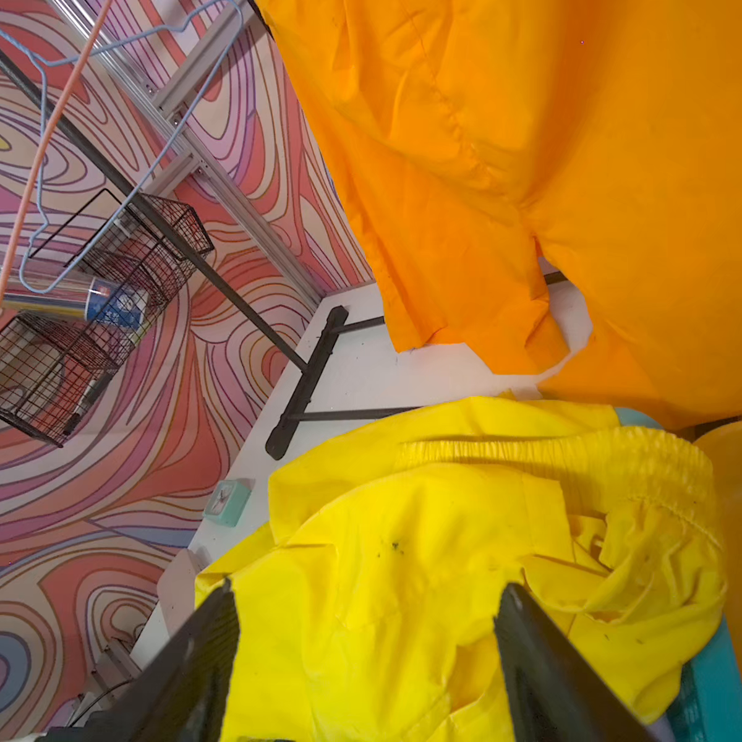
0.3 m forward along the gripper axis — would that still leave it short of the yellow shorts at x=438, y=527? Write 1 for yes and 0 for no.
Answer:
0
Is the yellow shorts at x=438, y=527 rightward of where the gripper currently is? Write 1 for yes and 0 for no.
Answer:
1
